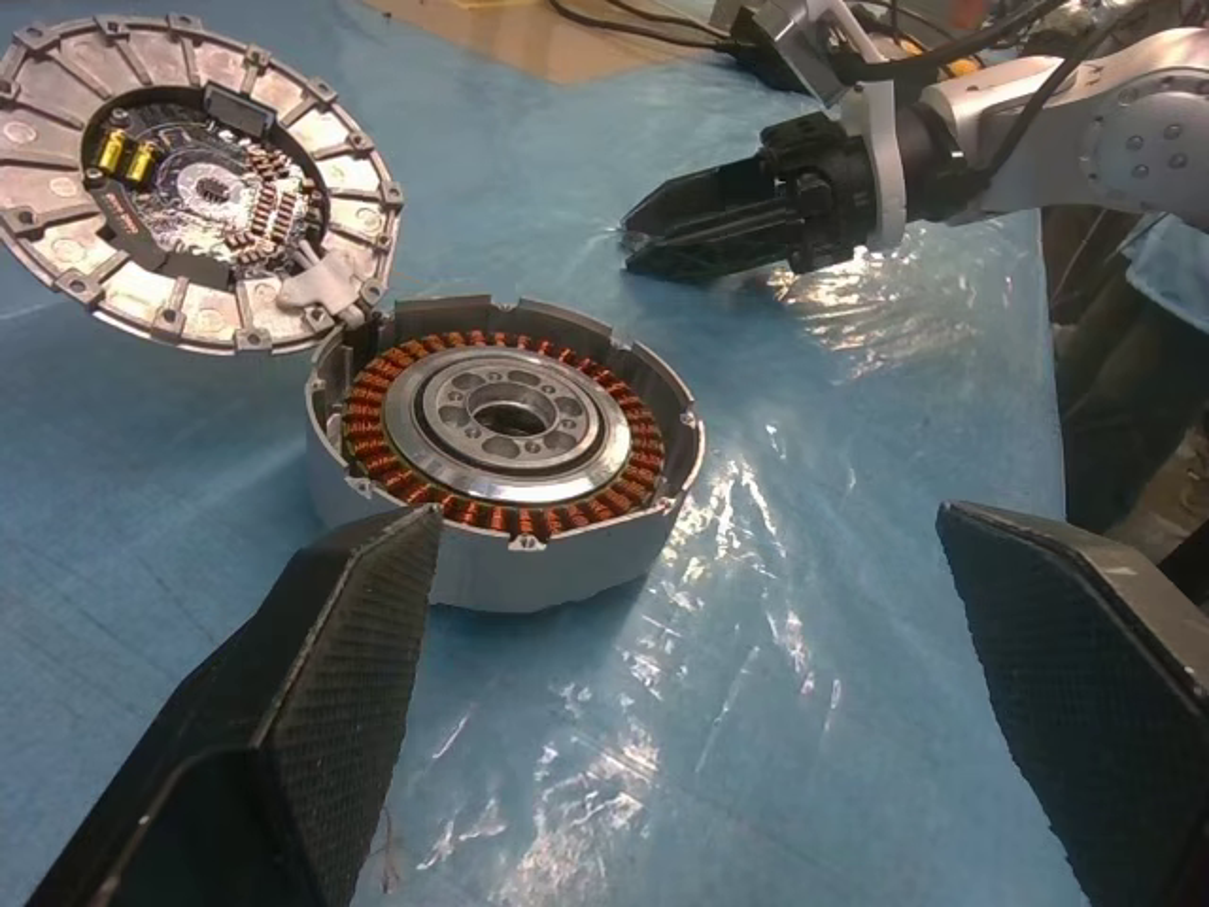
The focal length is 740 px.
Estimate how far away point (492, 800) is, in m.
0.146
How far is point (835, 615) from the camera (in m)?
0.210
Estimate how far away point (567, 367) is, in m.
0.210
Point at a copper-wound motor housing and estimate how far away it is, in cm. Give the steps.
Pixel: (552, 435)
Edge pixels: (308, 454), (701, 454)
Size in the image = 701 − 308 = 393 px
Actual size ≈ 9.4 cm
Distance = focal length × actual size / size in the image = 740 × 9.4 / 393 = 17.7 cm
